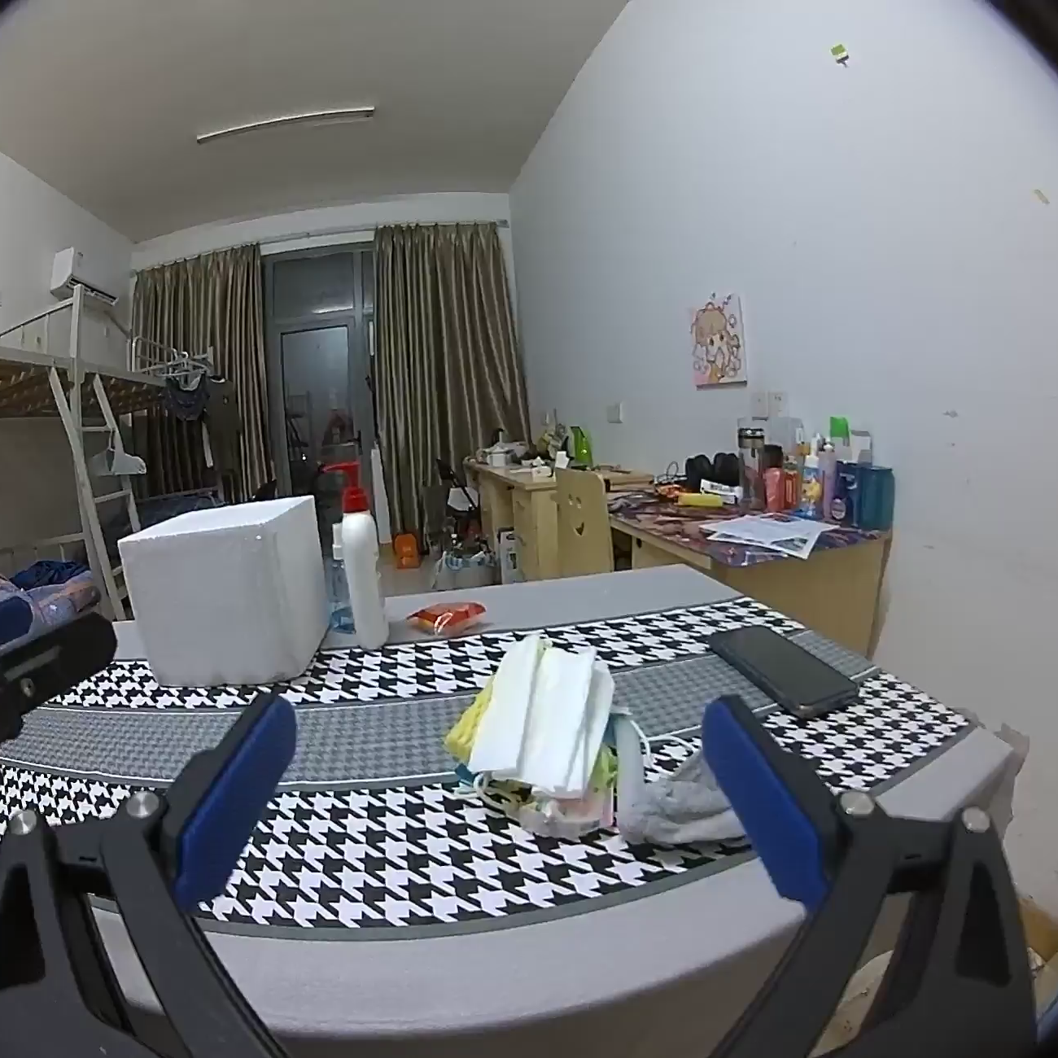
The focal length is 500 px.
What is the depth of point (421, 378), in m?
3.774
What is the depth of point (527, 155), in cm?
291.3
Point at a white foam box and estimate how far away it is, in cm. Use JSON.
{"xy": [227, 585], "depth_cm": 41.1}
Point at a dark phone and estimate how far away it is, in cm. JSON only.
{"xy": [779, 666], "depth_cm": 39.0}
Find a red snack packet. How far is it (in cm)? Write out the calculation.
Pixel: (444, 618)
Edges: (410, 621), (480, 617)
Apparent size = sqrt((480 - 410)^2 + (621 - 617)^2) = 70 px
True size ≈ 8.2 cm
Distance = focal length * true size / apparent size = 500 * 8.2 / 70 = 58.6 cm
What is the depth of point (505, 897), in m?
0.212
